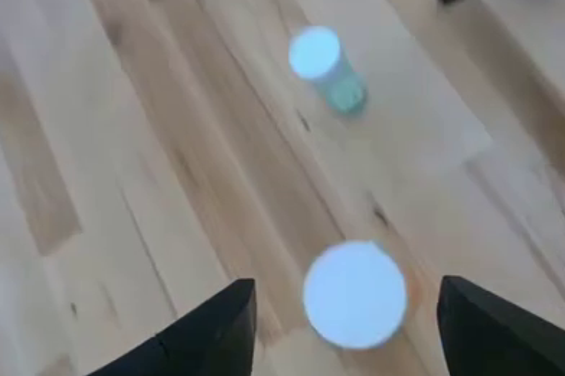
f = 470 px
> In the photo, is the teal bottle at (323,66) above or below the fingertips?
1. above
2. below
1. above
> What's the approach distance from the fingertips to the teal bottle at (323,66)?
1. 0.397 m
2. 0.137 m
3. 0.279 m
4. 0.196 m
2. 0.137 m
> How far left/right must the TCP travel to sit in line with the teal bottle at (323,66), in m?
0.003 m to the left.
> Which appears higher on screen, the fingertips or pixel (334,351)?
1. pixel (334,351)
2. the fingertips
2. the fingertips
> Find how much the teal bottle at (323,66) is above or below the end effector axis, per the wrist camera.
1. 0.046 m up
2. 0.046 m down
1. 0.046 m up
